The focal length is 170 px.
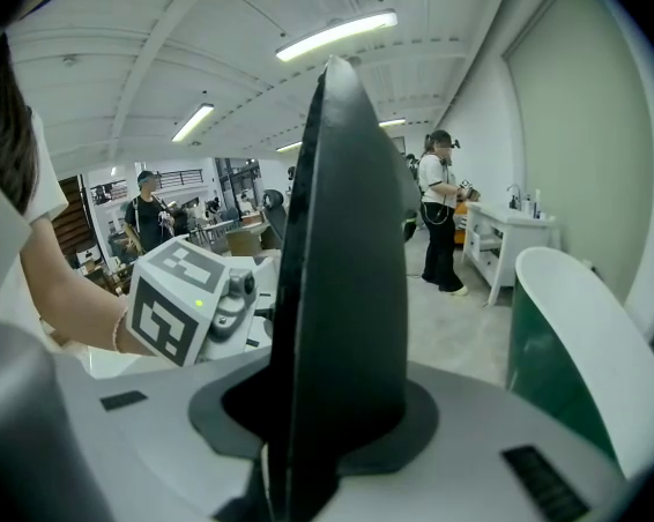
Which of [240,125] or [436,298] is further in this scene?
[240,125]

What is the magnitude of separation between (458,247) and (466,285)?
119.4 cm

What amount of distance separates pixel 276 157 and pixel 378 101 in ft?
10.394

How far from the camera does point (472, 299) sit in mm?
1367

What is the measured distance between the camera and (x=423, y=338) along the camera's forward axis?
3.691 feet

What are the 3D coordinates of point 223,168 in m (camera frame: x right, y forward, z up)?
(-3.314, 4.694, 3.019)

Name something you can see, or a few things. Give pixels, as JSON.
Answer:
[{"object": "nozzle", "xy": [344, 284]}]

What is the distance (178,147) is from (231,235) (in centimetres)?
301.5

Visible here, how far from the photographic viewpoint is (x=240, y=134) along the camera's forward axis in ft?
11.036

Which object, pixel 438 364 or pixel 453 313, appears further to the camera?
pixel 453 313

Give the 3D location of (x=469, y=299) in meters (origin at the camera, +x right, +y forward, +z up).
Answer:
(1.337, 1.373, -0.362)

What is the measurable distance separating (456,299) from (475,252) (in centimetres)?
46.5

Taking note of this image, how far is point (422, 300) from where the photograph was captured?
151.4cm

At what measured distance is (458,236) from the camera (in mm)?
2209

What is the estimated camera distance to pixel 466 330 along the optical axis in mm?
1082

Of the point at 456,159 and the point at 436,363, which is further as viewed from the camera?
the point at 456,159

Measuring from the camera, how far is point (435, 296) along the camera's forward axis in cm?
153.9

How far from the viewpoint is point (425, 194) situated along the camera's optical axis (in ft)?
4.639
